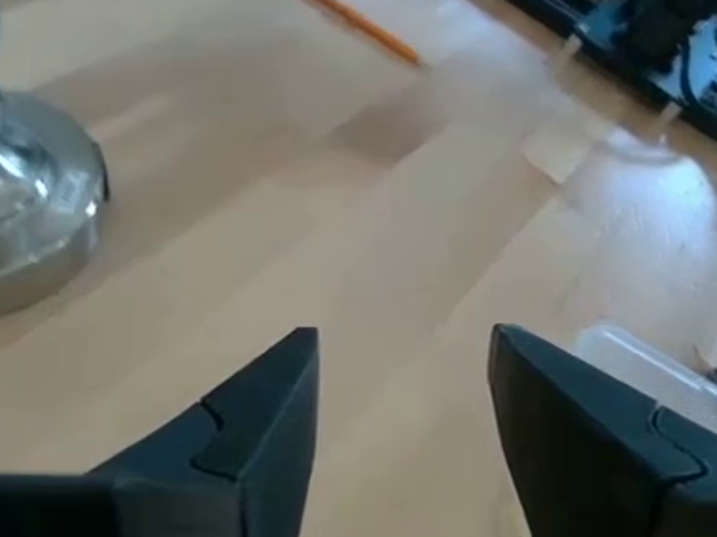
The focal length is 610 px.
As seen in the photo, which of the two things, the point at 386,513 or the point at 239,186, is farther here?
the point at 239,186

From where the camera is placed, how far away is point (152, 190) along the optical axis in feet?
1.154

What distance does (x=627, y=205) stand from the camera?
47.5 cm

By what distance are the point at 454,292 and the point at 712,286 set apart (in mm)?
209

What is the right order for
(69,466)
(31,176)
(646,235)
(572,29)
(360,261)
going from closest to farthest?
(69,466) → (31,176) → (360,261) → (646,235) → (572,29)

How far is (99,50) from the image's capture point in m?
0.403

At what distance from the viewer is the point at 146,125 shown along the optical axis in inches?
14.89

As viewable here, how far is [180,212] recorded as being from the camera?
1.146 ft

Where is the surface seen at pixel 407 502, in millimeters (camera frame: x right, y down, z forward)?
(23, 111, 296)

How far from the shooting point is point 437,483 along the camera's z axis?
1.003 ft

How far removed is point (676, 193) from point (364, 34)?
0.937 feet

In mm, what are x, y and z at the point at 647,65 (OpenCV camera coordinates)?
(265, -187, 564)

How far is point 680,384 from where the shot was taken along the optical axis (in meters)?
0.388

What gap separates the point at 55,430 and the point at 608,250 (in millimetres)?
365

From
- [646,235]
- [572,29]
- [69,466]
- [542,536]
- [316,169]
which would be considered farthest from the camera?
[572,29]

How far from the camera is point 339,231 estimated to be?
376 millimetres

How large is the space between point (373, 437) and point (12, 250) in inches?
7.58

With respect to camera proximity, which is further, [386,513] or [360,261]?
[360,261]

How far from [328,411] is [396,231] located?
13.0 centimetres

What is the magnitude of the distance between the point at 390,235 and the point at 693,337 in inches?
8.44

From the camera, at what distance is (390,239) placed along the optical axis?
0.385m

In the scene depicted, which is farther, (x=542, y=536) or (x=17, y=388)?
(x=17, y=388)

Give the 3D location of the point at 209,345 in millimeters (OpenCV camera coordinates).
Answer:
(-76, 39, 310)
